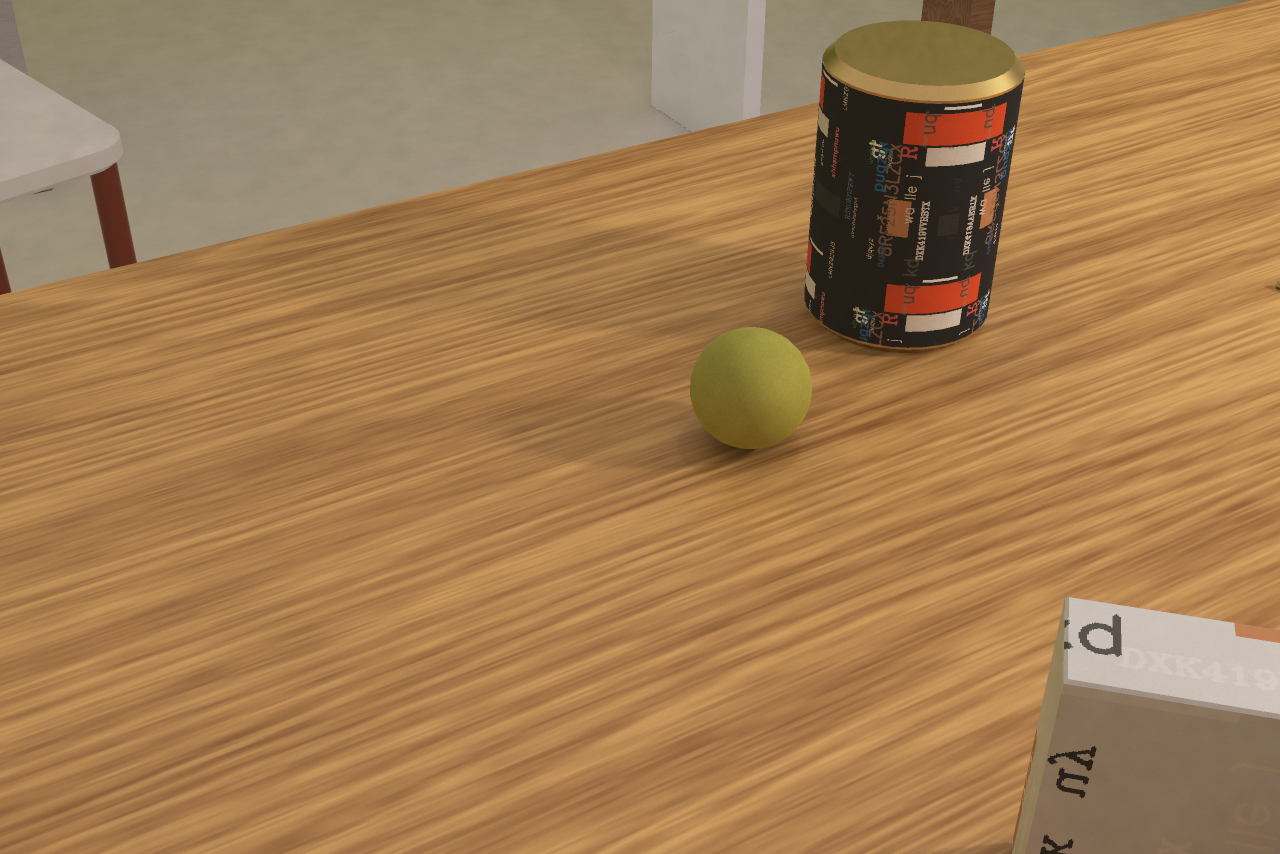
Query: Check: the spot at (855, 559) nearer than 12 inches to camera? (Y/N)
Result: N
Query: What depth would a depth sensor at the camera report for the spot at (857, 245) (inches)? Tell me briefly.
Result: It's roughly 22.8 inches from the lens.
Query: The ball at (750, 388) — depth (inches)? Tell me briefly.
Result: 20.4 inches from the camera.
